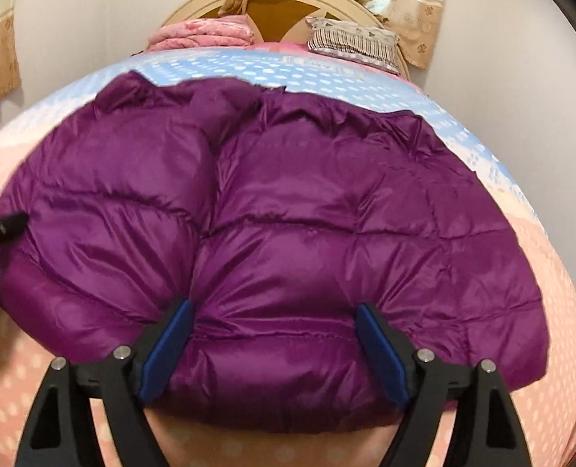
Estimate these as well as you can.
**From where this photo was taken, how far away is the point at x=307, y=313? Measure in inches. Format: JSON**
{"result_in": 4}

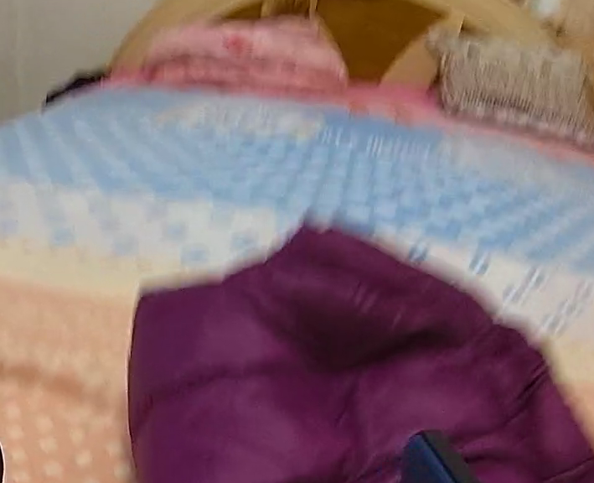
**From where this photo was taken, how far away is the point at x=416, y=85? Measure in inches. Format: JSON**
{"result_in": 70}

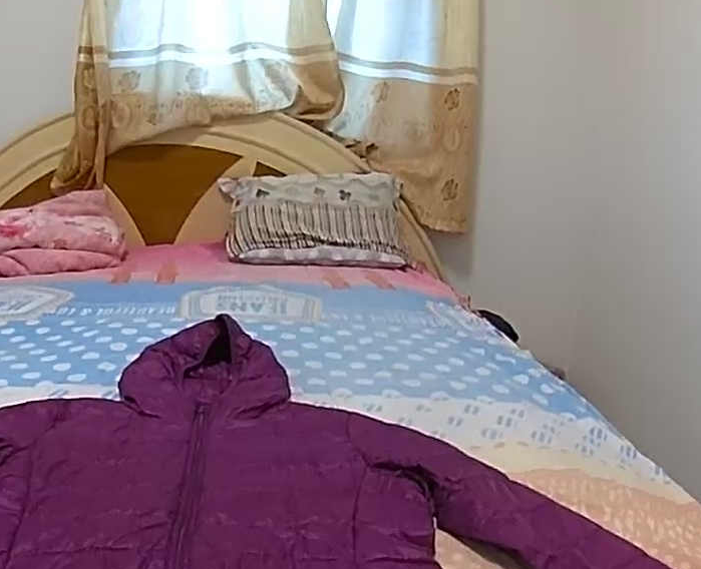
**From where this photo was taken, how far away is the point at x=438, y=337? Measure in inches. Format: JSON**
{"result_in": 49}

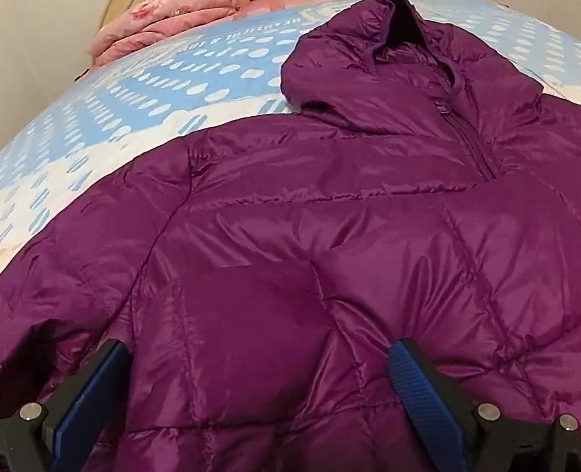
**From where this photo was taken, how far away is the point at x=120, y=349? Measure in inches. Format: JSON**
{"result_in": 4}

